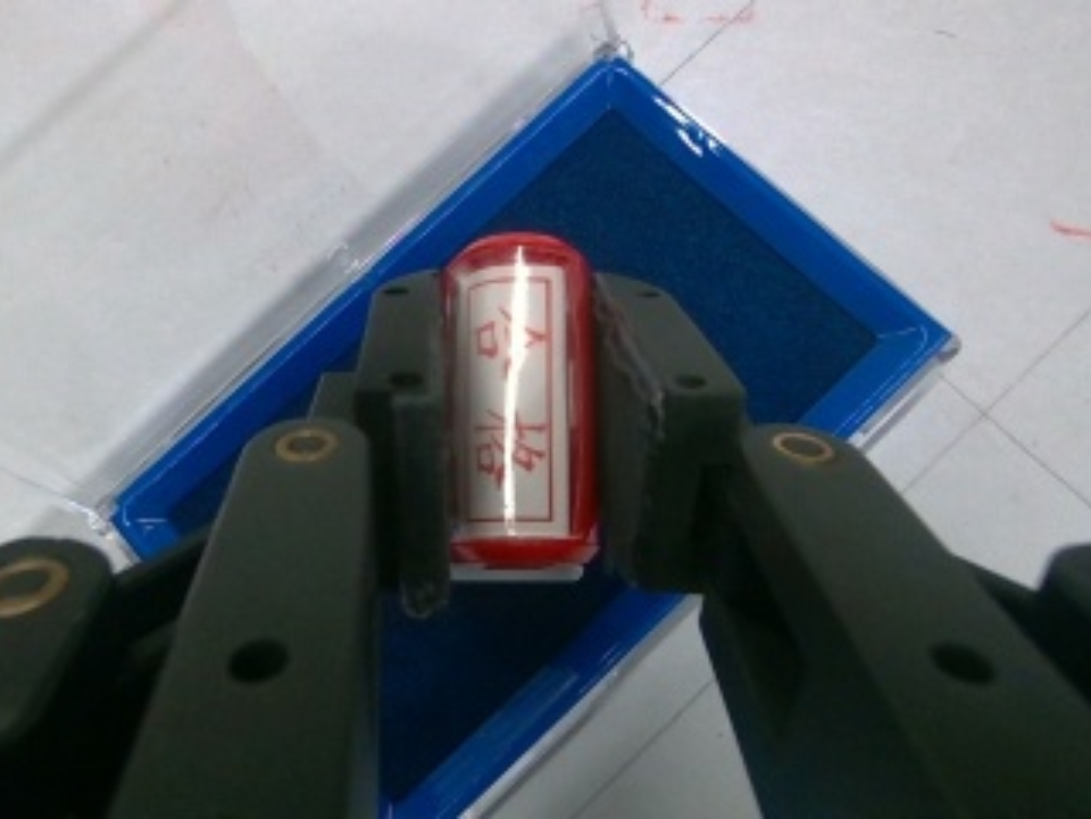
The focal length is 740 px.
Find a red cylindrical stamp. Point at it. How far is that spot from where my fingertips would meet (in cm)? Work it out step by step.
Where the fingertips would meet: at (496, 377), depth ≈ 10.8 cm
Red cylindrical stamp: at (516, 281), depth ≈ 10.7 cm
Ahead = object depth − fingertip depth = 10.7 − 10.8 = -0.1 cm
Right of the fingertips ≈ 0.3 cm
Down from the fingertips ≈ -1.4 cm
Distance = √(ahead² + right² + down²) = √((-0.1)² + 0.3² + (-1.4)²) = 1.4 cm
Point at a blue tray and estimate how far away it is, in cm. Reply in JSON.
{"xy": [615, 179], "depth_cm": 14.2}
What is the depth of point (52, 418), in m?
0.161
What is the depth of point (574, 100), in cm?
14.2
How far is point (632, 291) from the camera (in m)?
0.108
